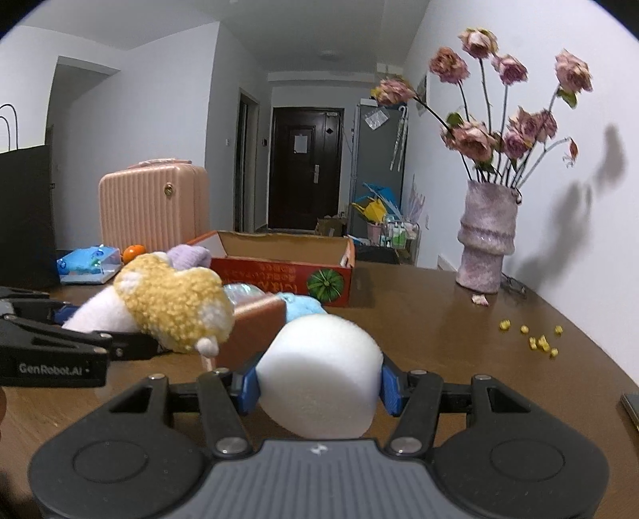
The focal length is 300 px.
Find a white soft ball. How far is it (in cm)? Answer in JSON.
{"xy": [320, 370], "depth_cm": 10.5}
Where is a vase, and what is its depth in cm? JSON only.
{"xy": [487, 233], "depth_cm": 54.2}
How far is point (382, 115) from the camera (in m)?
2.682
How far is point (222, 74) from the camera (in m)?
2.443
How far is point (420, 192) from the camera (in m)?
2.111
